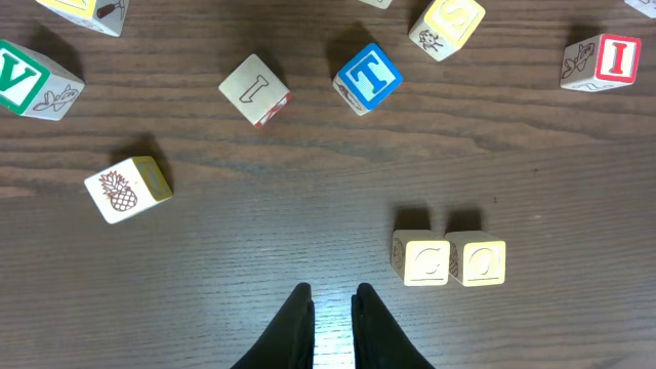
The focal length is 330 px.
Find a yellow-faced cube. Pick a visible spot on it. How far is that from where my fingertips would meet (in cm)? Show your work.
Where the fingertips would meet: at (327, 303), depth ≈ 9.5 cm
Yellow-faced cube: at (420, 252), depth ≈ 21.5 cm
Forward = object depth - fingertip depth = 21.5 - 9.5 = 12.0 cm
Right of the fingertips ≈ 5.9 cm
Down from the fingertips ≈ 1.0 cm
Total distance = √(forward² + right² + down²) = √(12.0² + 5.9² + 1.0²) = 13.4 cm
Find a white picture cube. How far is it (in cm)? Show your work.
Position in the image: (128, 189)
Edge pixels: (116, 164), (140, 213)
Apparent size = √((140 - 116)² + (213 - 164)²) = 55 px
Actual size ≈ 3.1 cm
Distance = focal length · actual size / apparent size = 330 · 3.1 / 55 = 18.6 cm
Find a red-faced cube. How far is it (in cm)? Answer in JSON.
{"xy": [600, 59], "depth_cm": 21.6}
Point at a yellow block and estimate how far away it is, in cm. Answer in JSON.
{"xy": [454, 15], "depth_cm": 20.3}
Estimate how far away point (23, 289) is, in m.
0.220
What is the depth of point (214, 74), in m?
0.220
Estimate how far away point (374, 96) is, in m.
0.202
